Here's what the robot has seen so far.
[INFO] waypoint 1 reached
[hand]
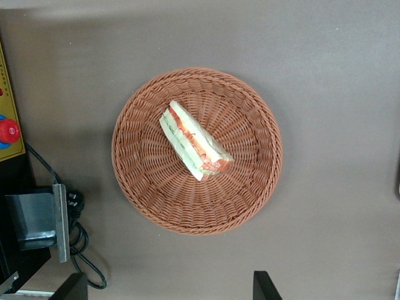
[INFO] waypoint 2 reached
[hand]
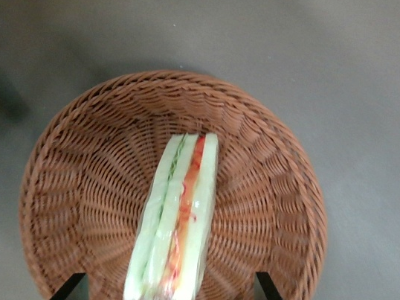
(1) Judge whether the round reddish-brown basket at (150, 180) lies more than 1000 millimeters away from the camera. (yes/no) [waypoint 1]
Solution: No
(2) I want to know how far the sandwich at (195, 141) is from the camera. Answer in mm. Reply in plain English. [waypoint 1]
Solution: Looks like 439 millimeters.
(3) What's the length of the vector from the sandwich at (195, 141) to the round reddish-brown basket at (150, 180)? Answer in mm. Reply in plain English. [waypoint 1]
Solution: It comes to 157 millimeters.
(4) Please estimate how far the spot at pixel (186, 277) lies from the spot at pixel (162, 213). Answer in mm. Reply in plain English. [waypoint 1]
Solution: I'd say 173 millimeters.
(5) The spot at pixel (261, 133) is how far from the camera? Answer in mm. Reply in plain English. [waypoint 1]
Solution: Maybe 494 millimeters.
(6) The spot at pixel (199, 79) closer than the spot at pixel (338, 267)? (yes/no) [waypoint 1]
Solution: Yes
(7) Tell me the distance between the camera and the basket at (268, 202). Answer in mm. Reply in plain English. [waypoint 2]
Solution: Estimated at 286 millimeters.
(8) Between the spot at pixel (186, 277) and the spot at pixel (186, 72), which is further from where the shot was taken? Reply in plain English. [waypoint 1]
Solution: The spot at pixel (186, 277) is further away.
